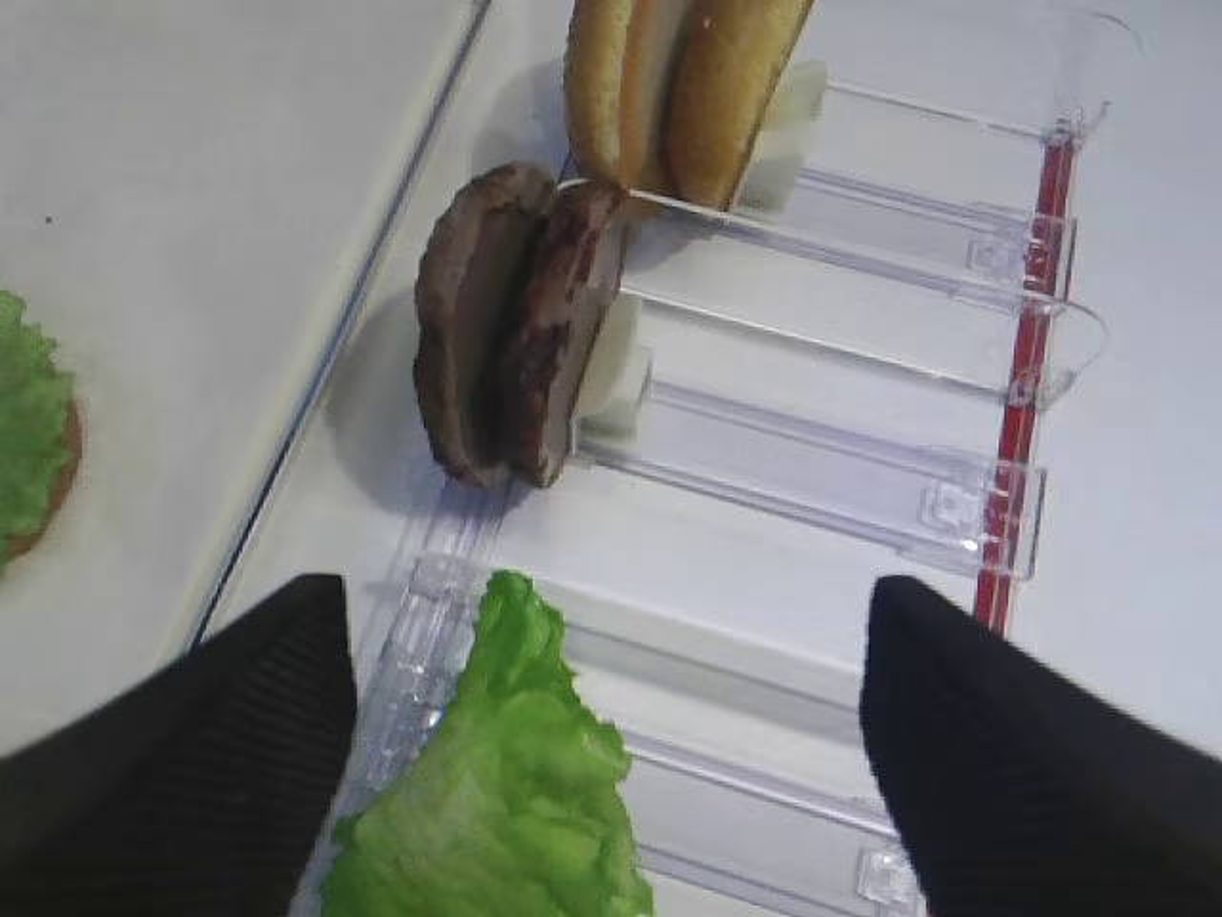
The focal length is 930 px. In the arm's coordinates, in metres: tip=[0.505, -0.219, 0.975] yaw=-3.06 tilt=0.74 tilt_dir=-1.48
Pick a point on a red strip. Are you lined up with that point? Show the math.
Red strip: at (1022, 383)
Spot straight below the gripper: (613, 713)
Error right in the image ≈ 0.140 m
Error up in the image ≈ 0.110 m
Image right, in the arm's axes = (cos(yaw), sin(yaw)) = (cos(-3.06), sin(-3.06)) = (-0.997, -0.082)
Image up, in the arm's axes = (-sin(yaw), cos(yaw)) = (0.082, -0.997)
Move = error right × image right + error up × image up = 0.140 × (-0.997, -0.082) + 0.110 × (0.082, -0.997) = (-0.131, -0.121) m
Goal = tip + move = (0.505, -0.219) + (-0.131, -0.121) = (0.374, -0.340) m
Distance to move = √((-0.131)² + (-0.121)²) = 0.178 m
Lined up (within 0.02 m)? 0.178 ≥ 0.02, so no
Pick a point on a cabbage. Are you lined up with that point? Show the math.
Cabbage: at (501, 791)
Spot straight below the gripper: (613, 713)
Error right in the image ≈ -0.024 m
Error up in the image ≈ -0.022 m
Image right, in the arm's axes = (cos(yaw), sin(yaw)) = (cos(-3.06), sin(-3.06)) = (-0.997, -0.082)
Image up, in the arm's axes = (-sin(yaw), cos(yaw)) = (0.082, -0.997)
Move = error right × image right + error up × image up = -0.024 × (-0.997, -0.082) + (-0.022) × (0.082, -0.997) = (0.022, 0.024) m
Goal = tip + move = (0.505, -0.219) + (0.022, 0.024) = (0.527, -0.195) m
Distance to move = √(0.022² + 0.024²) = 0.033 m
Lined up (within 0.02 m)? 0.033 ≥ 0.02, so no
